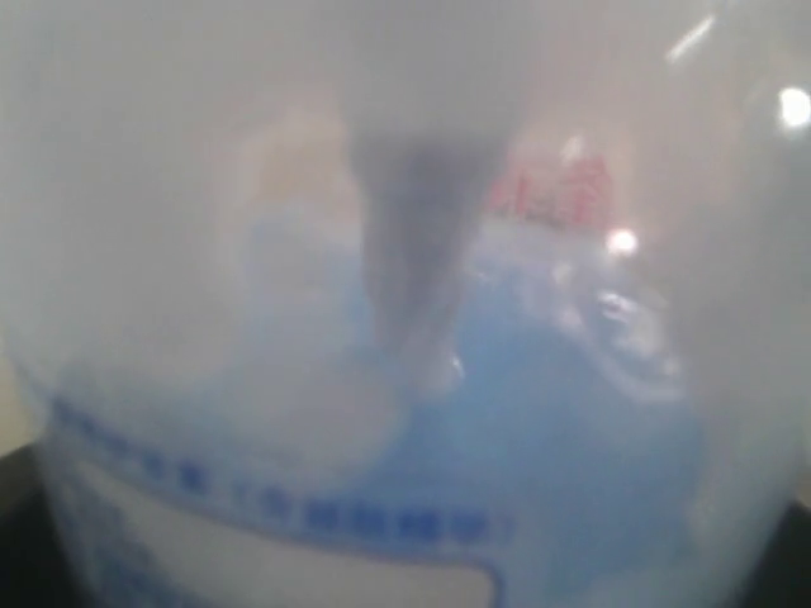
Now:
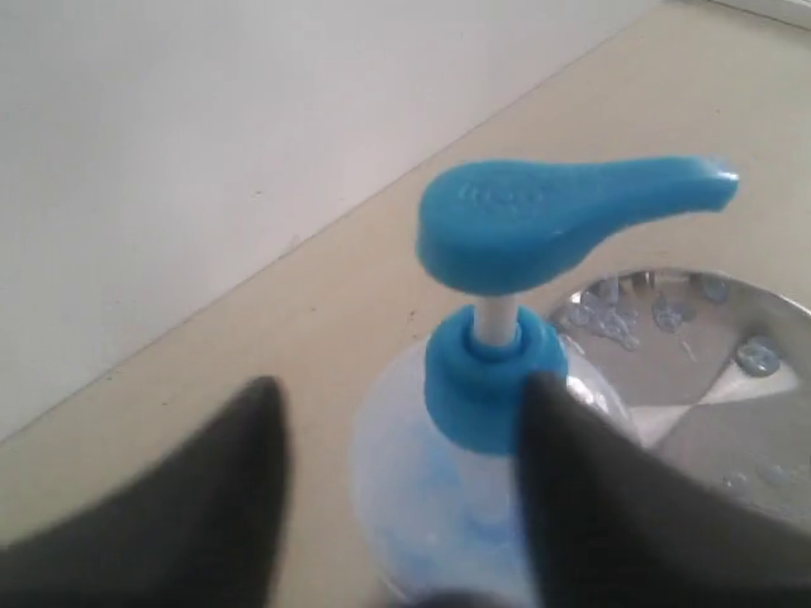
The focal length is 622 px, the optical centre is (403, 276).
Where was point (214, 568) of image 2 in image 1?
on the gripper
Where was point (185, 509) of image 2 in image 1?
on the gripper
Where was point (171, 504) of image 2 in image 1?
on the gripper
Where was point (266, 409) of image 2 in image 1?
on the gripper
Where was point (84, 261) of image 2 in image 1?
out of view
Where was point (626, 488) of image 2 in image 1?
on the gripper
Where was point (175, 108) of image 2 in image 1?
out of view
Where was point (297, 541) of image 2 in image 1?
out of view
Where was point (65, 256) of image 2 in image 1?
out of view
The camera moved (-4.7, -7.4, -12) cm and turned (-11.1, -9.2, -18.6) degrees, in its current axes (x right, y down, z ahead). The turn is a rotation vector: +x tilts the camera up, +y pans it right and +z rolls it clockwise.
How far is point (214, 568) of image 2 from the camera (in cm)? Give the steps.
Same point in image 1: it moves with the camera, so can't triangulate
Depth ≈ 8.2 cm
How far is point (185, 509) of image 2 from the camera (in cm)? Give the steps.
Same point in image 1: it moves with the camera, so can't triangulate
Depth ≈ 7.2 cm
